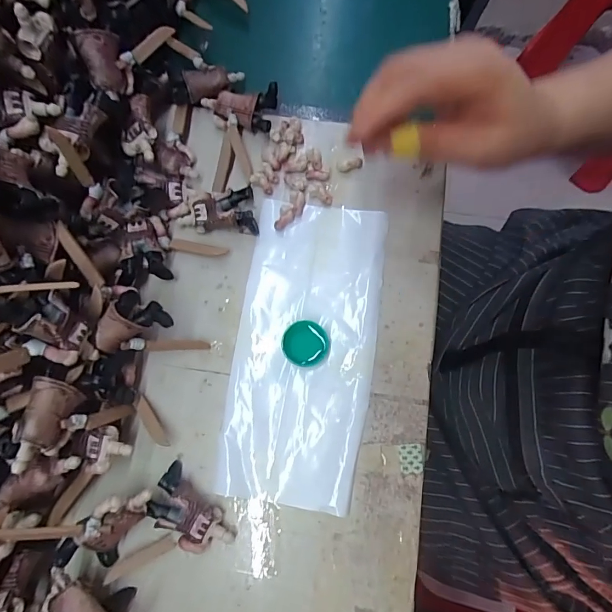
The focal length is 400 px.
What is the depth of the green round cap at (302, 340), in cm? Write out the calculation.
Endpoints: (281, 344), (329, 344)
Physical size ~ 3.4 cm
Size in pixels = 329 - 281 = 48 px
Depth = focal length * physical size / size in pixels = 400 * 3.4 / 48 = 28.3 cm
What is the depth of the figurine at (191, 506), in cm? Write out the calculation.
Endpoints: (168, 468), (233, 541)
Physical size ~ 6.3 cm
Size in pixels = sqrt((233 - 168)**2 + (541 - 468)**2) = 98 px
Depth = focal length * physical size / size in pixels = 400 * 6.3 / 98 = 25.7 cm
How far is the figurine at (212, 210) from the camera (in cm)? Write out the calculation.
Endpoints: (176, 222), (253, 210)
Physical size ~ 5.9 cm
Size in pixels = sqrt((253 - 176)**2 + (222 - 210)**2) = 78 px
Depth = focal length * physical size / size in pixels = 400 * 5.9 / 78 = 30.3 cm
